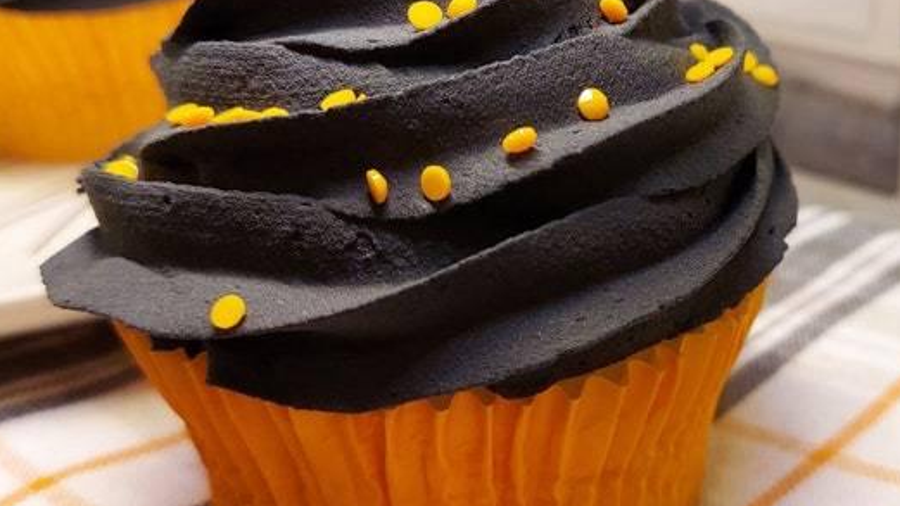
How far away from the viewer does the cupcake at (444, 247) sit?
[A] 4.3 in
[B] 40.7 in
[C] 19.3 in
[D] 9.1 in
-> D
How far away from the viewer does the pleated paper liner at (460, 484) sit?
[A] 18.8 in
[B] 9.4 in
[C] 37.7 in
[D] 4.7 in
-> B
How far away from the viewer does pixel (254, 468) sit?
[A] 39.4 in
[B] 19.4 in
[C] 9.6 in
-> C
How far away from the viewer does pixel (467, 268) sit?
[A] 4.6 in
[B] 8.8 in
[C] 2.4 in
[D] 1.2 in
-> B
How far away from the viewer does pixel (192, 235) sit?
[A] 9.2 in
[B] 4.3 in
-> A
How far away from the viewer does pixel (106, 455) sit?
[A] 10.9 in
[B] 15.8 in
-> A
